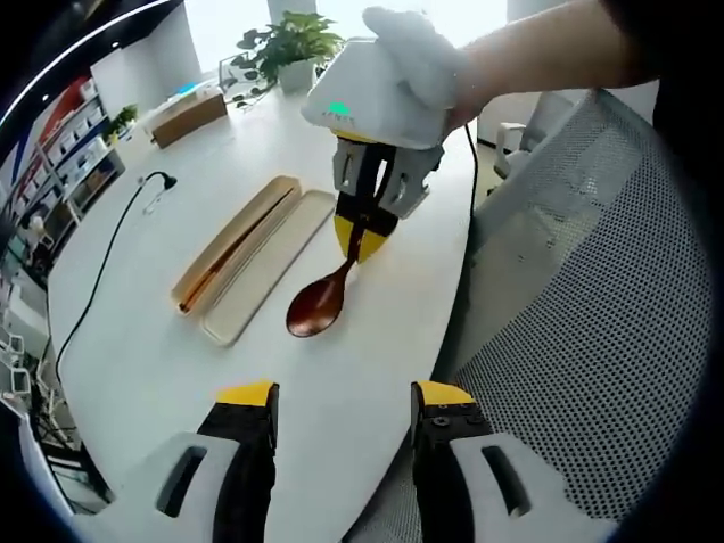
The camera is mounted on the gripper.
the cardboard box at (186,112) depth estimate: 53.7 centimeters
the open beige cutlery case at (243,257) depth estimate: 26.9 centimeters
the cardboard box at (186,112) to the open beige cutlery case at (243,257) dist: 77.6 centimeters
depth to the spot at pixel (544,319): 14.0 centimeters
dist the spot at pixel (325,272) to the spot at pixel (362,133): 18.3 centimeters
